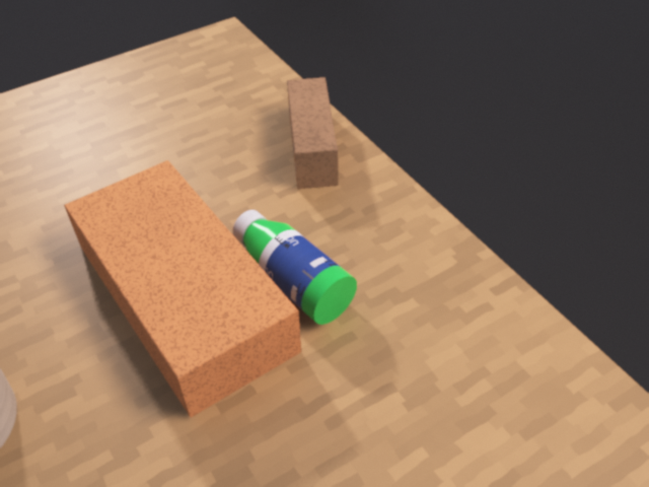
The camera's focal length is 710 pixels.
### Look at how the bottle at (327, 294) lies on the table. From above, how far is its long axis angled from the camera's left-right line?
Approximately 48°

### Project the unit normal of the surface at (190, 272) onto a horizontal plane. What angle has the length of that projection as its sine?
Approximately 0°

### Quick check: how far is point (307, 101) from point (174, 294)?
Approximately 269 mm

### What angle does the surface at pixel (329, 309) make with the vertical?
Approximately 0°

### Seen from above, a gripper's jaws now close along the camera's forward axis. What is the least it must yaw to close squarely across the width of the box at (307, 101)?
Approximately 84°

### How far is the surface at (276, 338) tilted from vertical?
Approximately 0°

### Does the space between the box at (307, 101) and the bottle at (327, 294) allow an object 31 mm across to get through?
Yes

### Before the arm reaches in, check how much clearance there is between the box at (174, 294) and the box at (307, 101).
Approximately 101 mm

